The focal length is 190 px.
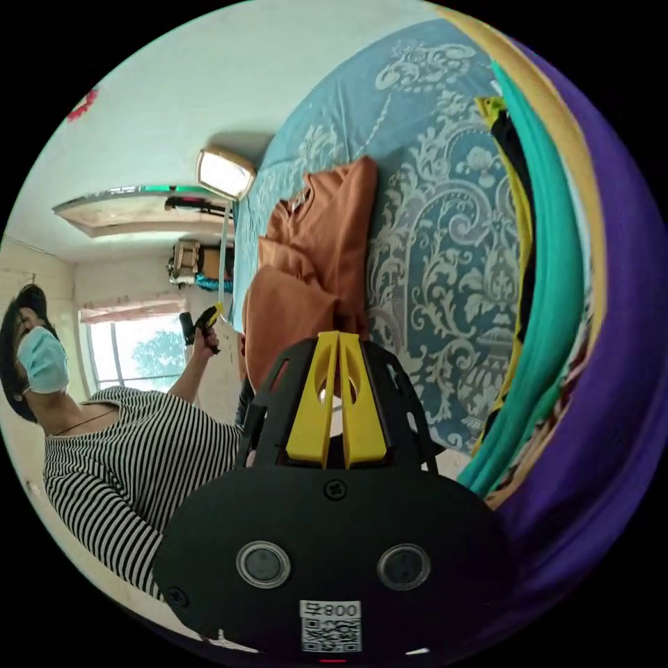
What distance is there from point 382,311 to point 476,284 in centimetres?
11.8

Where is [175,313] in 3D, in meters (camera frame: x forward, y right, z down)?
(2.414, -2.494, -0.392)

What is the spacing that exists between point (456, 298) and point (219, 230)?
2492mm

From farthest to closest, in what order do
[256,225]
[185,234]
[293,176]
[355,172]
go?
1. [185,234]
2. [256,225]
3. [293,176]
4. [355,172]

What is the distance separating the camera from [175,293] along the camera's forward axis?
2.362 meters

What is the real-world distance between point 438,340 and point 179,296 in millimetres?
3446

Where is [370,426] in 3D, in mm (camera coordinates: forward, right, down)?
(67, 13, 33)

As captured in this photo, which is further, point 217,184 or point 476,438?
point 217,184

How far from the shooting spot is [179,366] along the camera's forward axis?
9.396ft

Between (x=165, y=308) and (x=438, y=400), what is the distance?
3.506 m

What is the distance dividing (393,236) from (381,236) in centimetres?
2.0

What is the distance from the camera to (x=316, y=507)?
0.039 metres

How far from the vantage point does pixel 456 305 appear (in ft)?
0.546

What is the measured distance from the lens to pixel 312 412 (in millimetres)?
71

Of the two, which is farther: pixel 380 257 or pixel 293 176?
pixel 293 176

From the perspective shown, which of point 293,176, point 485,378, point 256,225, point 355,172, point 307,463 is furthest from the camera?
point 256,225

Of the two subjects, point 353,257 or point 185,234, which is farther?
point 185,234

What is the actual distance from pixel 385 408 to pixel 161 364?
405.6 centimetres

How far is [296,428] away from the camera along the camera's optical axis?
6.6cm

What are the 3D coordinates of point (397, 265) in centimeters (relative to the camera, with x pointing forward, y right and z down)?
(21.8, 7.5, -8.8)

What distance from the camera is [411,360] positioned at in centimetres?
20.7

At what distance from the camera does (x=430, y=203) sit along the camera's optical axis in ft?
0.564

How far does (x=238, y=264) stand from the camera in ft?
3.325
